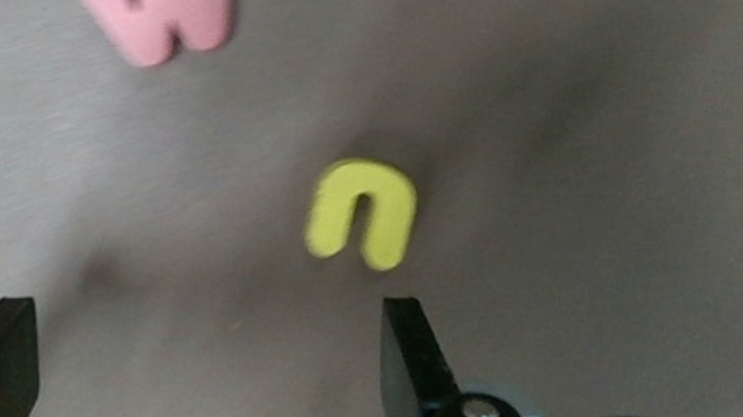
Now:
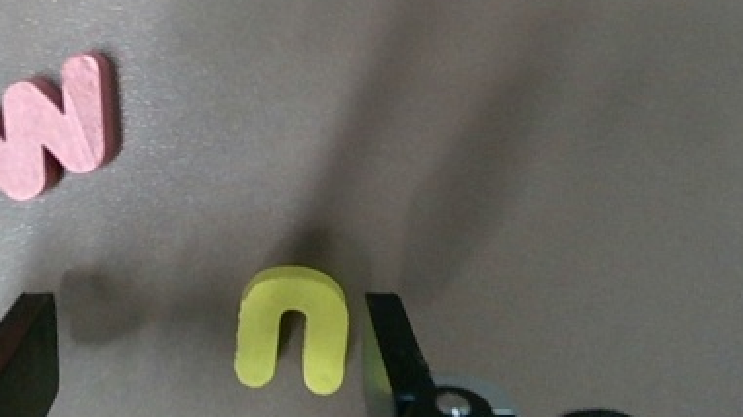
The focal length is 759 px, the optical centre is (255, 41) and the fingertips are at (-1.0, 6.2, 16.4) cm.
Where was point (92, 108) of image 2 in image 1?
out of view
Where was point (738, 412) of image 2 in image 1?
[720, 333]
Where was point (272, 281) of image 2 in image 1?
[350, 167]
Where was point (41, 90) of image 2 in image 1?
out of view
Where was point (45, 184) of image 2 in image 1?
[165, 55]
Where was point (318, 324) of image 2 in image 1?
[386, 208]
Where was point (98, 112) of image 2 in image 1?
out of view
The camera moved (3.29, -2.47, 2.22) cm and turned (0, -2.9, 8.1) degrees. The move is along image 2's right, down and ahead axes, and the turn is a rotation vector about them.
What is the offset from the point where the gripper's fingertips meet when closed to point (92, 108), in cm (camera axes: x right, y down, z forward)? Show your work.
Match in image 1: out of view, so can't triangulate
Depth by eye ≈ 15.9 cm
Right of the camera = (x - centre x) · depth / focal length = (92 - 255) · 15.9 / 759 = -3.4 cm
Down from the camera = (y - centre y) · depth / focal length = (108 - 41) · 15.9 / 759 = 1.4 cm
From the fingertips = (right, down, depth) - fingertips = (-3.4, 1.4, 15.9) - (-1.0, 6.2, 16.4) = (-2.4, -4.8, -0.5) cm
Would closing now pinch that exact spot? no
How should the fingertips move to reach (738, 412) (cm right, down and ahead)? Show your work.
Match in image 1: (720, 333)
Lens distortion: small
With the camera's turn undone = (720, 333) rotated by (0, 2.9, -8.1) degrees = (813, 270)
Parallax in y = 270 - 412 = -142 px
Pixels from centre = 270 - 41 = 229 px
Depth = (focal length · move down - pixels from centre · move ahead) / parallax = (759 · (-2.47) - 229 · 2.22) / (-142) = (-1874.73 - 508.38) / (-142) = -2383.11 / (-142) = 16.8 cm
Right of the camera = (x - centre x) · depth / focal length = (738 - 255) · 16.8 / 759 = 10.7 cm
Down from the camera = (y - centre y) · depth / focal length = (412 - 41) · 16.8 / 759 = 8.2 cm
From the fingertips = (right, down, depth) - fingertips = (10.7, 8.2, 16.8) - (-1.0, 6.2, 16.4) = (11.7, 2.0, 0.4) cm
Would closing now pinch that exact spot? no
